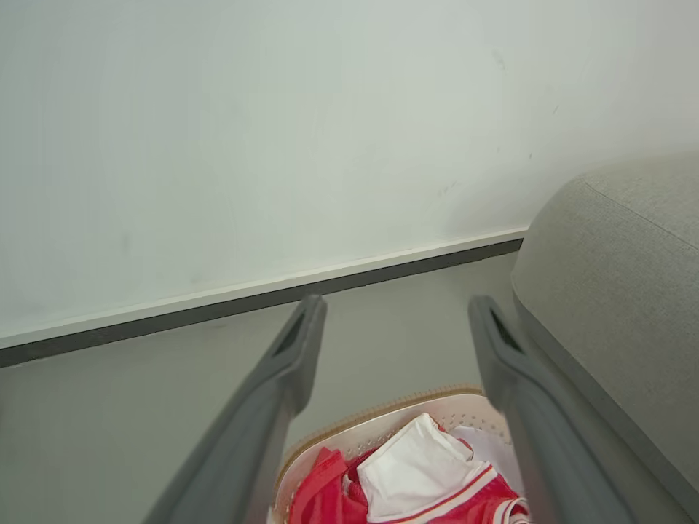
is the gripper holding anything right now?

no, its jaws are open and there's nothing between them.

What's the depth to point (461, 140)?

approx. 648 millimeters

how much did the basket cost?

can't tell from the photo

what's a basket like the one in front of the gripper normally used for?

holding or carrying laundry

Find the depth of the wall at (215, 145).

approx. 541 millimeters

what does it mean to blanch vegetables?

boil them briefly, then chill in ice water

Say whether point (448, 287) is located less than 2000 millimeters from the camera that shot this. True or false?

true

